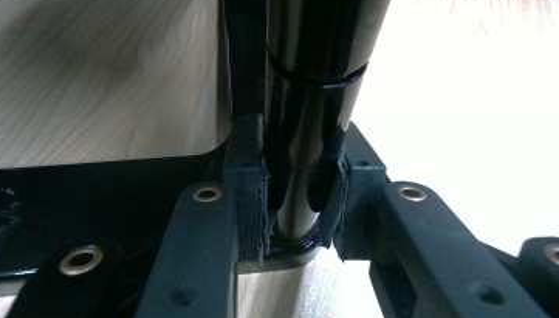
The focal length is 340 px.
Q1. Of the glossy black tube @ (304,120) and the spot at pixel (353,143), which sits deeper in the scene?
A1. Probably the spot at pixel (353,143).

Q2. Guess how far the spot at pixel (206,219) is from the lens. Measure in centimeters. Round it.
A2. Looks like 7 cm.

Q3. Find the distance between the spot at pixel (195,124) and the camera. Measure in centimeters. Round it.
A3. Maybe 14 cm.

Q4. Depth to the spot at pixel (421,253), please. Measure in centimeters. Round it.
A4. Around 6 cm.

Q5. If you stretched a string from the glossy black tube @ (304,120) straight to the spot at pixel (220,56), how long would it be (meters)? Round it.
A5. Around 0.11 m.

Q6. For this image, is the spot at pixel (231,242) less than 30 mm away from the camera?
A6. no

